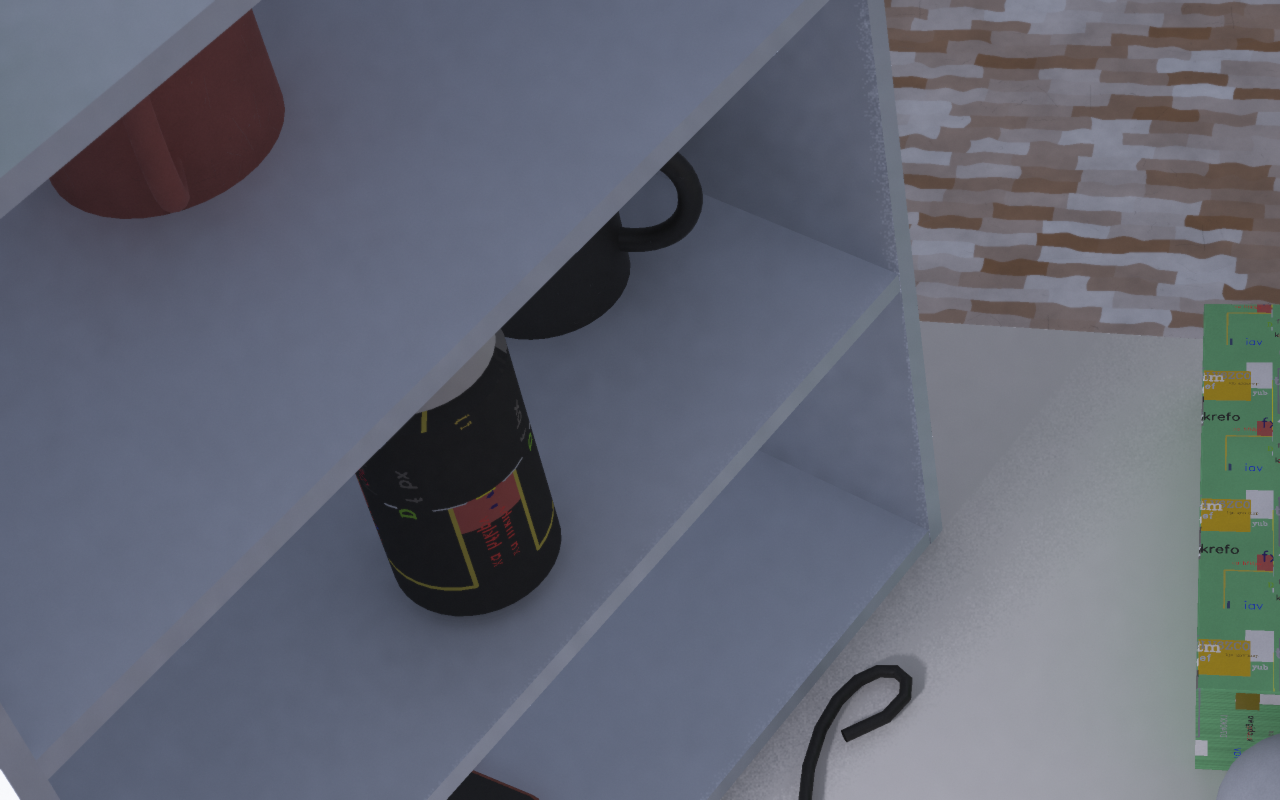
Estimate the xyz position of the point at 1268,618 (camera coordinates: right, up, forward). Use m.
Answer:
(0.251, -0.087, 0.961)

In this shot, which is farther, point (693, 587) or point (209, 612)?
point (693, 587)

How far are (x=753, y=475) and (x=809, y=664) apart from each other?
0.370ft

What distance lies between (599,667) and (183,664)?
0.754ft

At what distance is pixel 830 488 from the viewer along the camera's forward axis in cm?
110.5

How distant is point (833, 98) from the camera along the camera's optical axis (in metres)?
0.910

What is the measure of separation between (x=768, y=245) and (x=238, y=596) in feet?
0.848

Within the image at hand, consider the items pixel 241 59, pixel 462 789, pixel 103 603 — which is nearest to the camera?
pixel 103 603

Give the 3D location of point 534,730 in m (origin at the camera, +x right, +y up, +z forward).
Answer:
(-0.046, -0.143, 1.041)

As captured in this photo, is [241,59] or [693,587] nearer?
[241,59]

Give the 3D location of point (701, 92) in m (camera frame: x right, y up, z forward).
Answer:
(0.021, 0.103, 0.803)

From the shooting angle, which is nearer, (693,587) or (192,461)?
(192,461)

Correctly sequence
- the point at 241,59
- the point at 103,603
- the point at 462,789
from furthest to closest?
the point at 462,789, the point at 241,59, the point at 103,603

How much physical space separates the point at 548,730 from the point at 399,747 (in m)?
0.202

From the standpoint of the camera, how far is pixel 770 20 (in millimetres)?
822

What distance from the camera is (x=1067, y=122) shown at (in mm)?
2621

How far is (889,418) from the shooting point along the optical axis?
103.7 cm

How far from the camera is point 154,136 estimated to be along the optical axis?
0.741 meters

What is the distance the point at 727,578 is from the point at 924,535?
3.56 inches

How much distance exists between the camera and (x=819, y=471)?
1.106 m

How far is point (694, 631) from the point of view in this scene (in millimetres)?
1063

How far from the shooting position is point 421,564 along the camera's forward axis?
0.853 meters

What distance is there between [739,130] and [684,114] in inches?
6.67
